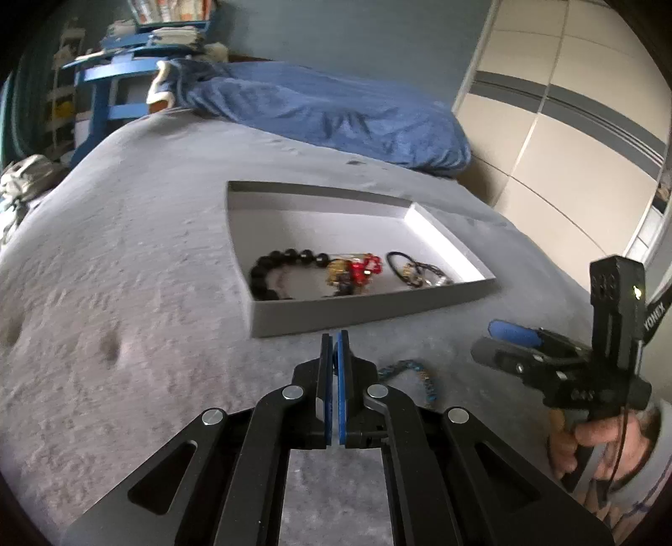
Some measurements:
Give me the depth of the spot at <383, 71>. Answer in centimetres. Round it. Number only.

138

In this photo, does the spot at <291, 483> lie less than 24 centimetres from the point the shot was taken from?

yep

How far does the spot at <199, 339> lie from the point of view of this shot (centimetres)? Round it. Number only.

15

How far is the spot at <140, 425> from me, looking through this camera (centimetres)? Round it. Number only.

9

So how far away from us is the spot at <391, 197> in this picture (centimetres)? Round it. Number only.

38

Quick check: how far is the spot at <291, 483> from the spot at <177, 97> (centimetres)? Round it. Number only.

106

